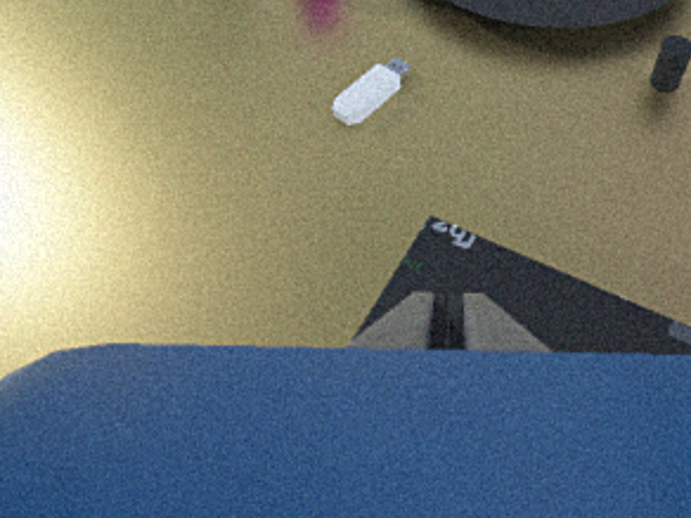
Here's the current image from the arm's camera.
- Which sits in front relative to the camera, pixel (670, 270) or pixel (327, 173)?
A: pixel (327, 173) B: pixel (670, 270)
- B
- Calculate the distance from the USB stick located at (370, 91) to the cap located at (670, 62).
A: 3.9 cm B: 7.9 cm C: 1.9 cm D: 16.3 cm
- D
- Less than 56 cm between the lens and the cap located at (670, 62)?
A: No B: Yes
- B
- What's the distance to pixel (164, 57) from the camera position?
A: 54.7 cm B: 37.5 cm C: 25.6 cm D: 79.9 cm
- B
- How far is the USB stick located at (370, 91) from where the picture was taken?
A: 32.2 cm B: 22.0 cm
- A
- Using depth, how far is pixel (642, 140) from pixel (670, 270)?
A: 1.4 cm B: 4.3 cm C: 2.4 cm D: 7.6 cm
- D
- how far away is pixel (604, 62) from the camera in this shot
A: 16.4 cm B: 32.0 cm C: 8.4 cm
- B
